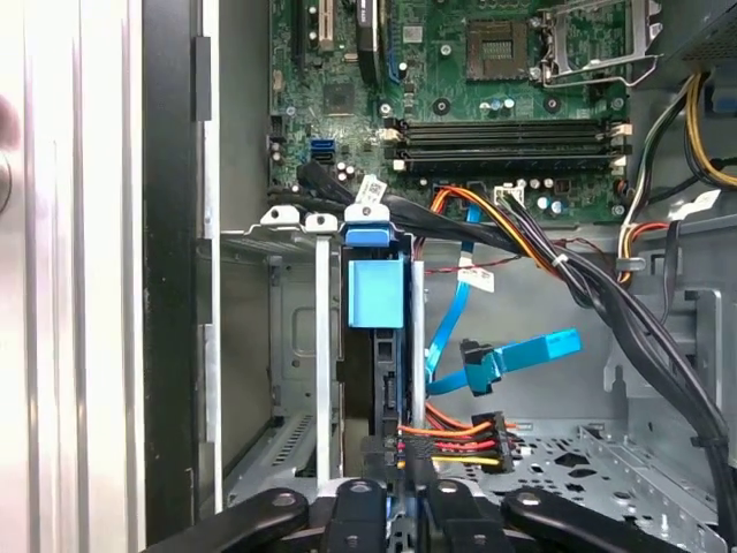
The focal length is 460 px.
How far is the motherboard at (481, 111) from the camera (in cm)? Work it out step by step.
True size ~ 24.4 cm
Edge pixels: (272, 109), (628, 113)
Size in the image = sqrt((628 - 272)**2 + (113 - 109)**2) = 356 px
Depth = focal length * true size / size in the image = 460 * 24.4 / 356 = 31.5 cm
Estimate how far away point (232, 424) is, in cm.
23.2
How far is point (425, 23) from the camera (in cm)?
31.5
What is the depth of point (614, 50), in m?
0.305
